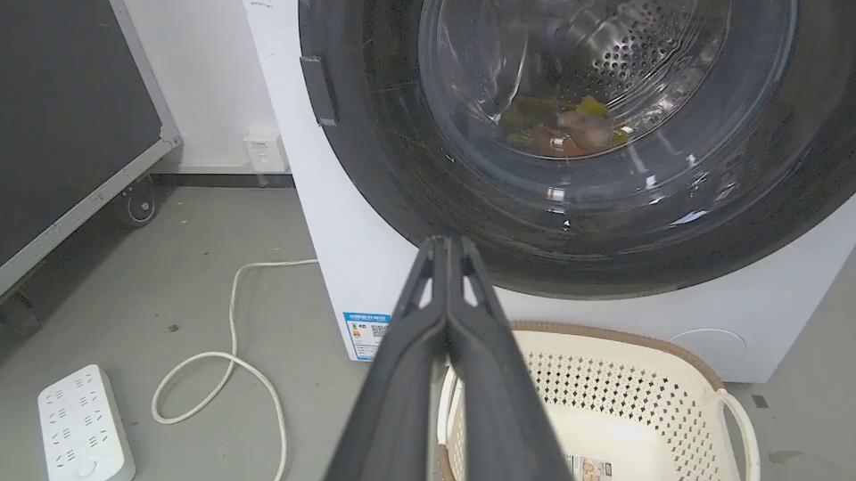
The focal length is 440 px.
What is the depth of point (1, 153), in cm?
70.6
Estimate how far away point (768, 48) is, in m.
0.36
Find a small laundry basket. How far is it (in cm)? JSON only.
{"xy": [637, 399], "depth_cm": 57.7}
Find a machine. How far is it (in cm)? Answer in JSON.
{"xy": [613, 92], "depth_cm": 42.6}
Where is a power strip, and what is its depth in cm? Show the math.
Position in the image: (89, 461)
Edge pixels: (45, 455), (123, 431)
Size in pixels = sqrt((123 - 45)**2 + (455 - 431)**2) = 82 px
Actual size ~ 10.9 cm
Distance = focal length * actual size / size in pixels = 440 * 10.9 / 82 = 58.5 cm
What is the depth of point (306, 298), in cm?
84.6
